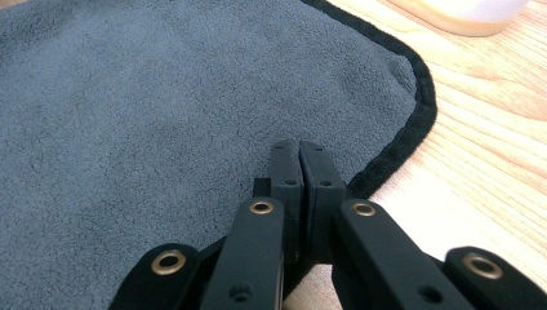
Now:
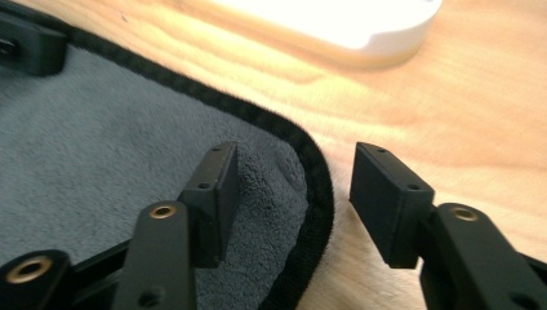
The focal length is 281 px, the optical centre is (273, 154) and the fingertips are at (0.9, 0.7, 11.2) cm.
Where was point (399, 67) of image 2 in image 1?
[486, 38]
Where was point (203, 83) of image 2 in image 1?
[330, 3]
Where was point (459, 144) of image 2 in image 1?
[533, 103]
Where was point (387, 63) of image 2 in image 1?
[477, 32]
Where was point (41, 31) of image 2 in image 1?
out of view
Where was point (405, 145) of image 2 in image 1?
[486, 94]
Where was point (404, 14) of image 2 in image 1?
out of view
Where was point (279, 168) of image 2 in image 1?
[392, 74]
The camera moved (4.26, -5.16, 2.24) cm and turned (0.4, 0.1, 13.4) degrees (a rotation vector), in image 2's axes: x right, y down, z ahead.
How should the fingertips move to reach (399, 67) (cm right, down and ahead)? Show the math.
Match in image 1: (486, 38)
Lens distortion: small
Corrected for the turn = (486, 38) rotated by (-0.4, -0.1, -13.4) degrees = (452, -5)
Disparity in y = -5 - 67 = -72 px
Pixels from centre = -5 - 154 = -159 px
Depth = (focal length * move down - pixels from centre * move ahead) / disparity = (281 * (-5.16) - (-159) * 2.24) / (-72) = (-1449.96 - (-356.16)) / (-72) = -1093.8 / (-72) = 15.2 cm
Right of the camera = (x - centre x) * depth / focal length = (399 - 273) * 15.2 / 281 = 6.8 cm
Down from the camera = (y - centre y) * depth / focal length = (67 - 154) * 15.2 / 281 = -4.7 cm
From the fingertips = (right, down, depth) - fingertips = (6.8, -4.7, 15.2) - (0.9, 0.7, 11.2) = (5.9, -5.4, 4.0) cm
Between the fingers? no
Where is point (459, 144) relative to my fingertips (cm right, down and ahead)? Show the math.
Match in image 1: (533, 103)
Lens distortion: small
Corrected for the turn = (533, 103) rotated by (-0.4, -0.1, -13.4) degrees = (513, 47)
Disparity in y = 47 - 144 = -97 px
Pixels from centre = 47 - 154 = -107 px
Depth = (focal length * move down - pixels from centre * move ahead) / disparity = (281 * (-5.16) - (-107) * 2.24) / (-97) = (-1449.96 - (-239.68)) / (-97) = -1210.28 / (-97) = 12.5 cm
Right of the camera = (x - centre x) * depth / focal length = (459 - 273) * 12.5 / 281 = 8.3 cm
Down from the camera = (y - centre y) * depth / focal length = (144 - 154) * 12.5 / 281 = -0.4 cm
From the fingertips = (right, down, depth) - fingertips = (8.3, -0.4, 12.5) - (0.9, 0.7, 11.2) = (7.4, -1.1, 1.3) cm
Between the fingers? no
